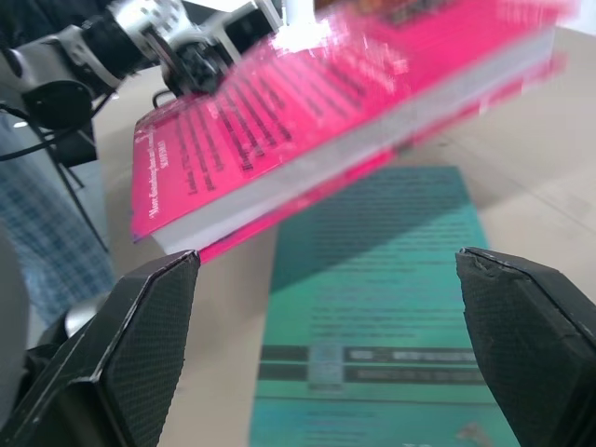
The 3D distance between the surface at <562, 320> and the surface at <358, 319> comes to 200 millimeters.
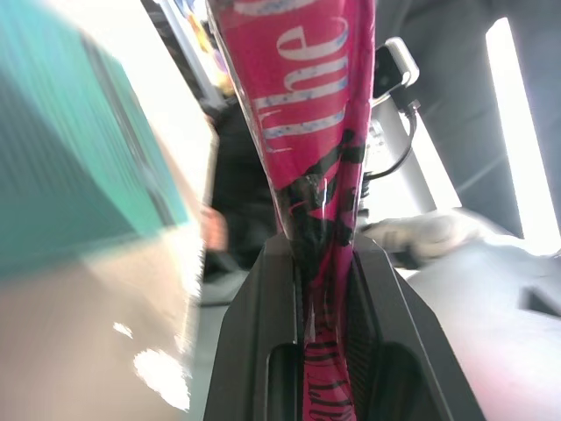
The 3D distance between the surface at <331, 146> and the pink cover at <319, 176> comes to 6 millimeters.
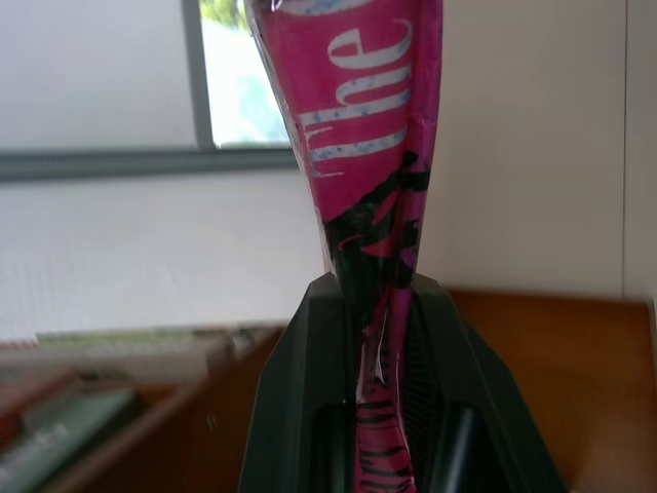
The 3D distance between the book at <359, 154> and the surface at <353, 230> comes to 12 millimeters.
